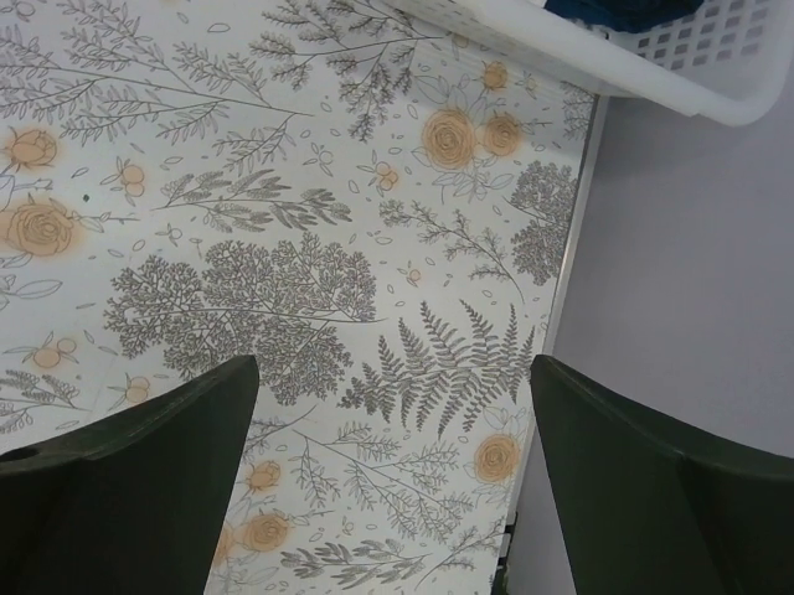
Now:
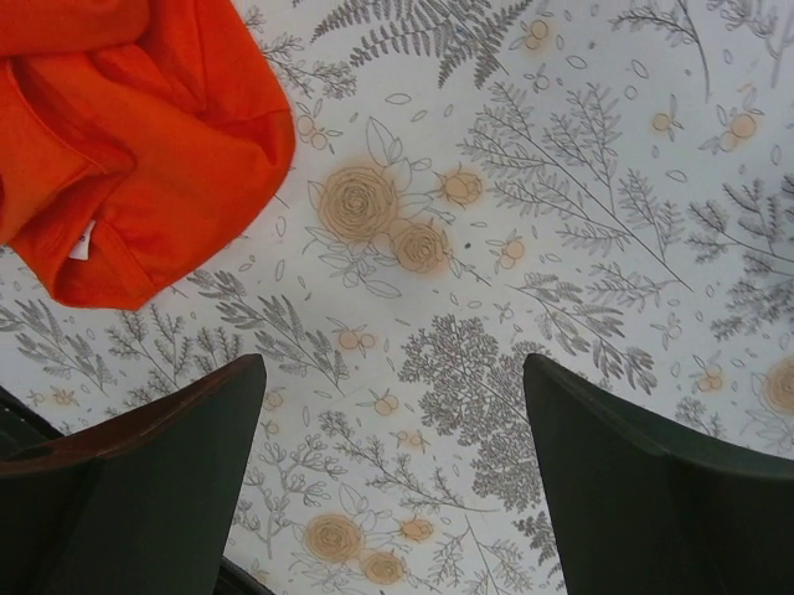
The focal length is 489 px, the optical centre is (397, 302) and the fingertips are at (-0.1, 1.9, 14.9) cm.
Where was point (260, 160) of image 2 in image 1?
out of view
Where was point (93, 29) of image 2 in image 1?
out of view
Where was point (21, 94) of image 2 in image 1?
out of view
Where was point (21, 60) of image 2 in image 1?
out of view
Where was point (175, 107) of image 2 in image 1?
out of view
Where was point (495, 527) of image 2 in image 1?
[327, 420]
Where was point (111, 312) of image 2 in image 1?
out of view
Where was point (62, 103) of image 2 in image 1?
out of view
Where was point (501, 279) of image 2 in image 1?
[144, 207]
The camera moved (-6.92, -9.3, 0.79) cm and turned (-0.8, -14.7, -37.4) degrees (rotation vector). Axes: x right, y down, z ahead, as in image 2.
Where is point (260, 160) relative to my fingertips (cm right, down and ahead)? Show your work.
In image 1: out of view, so can't triangulate
Depth by eye ≈ 24.0 cm
Right of the camera = (x - centre x) · depth / focal length = (260 - 397) · 24.0 / 489 = -6.7 cm
Down from the camera = (y - centre y) · depth / focal length = (160 - 302) · 24.0 / 489 = -7.0 cm
From the fingertips = (right, down, depth) - fingertips = (-6.7, -7.0, 24.0) - (-0.1, 1.9, 14.9) = (-6.6, -8.9, 9.1) cm
Between the fingers? no
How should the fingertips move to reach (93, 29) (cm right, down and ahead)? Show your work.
In image 1: out of view, so can't triangulate
Depth by eye ≈ 19.9 cm
Right of the camera ≈ -12.5 cm
Down from the camera ≈ -11.3 cm
From the fingertips = (right, down, depth) - fingertips = (-12.5, -11.3, 19.9) - (-0.1, 1.9, 14.9) = (-12.4, -13.2, 5.0) cm
Between the fingers? no
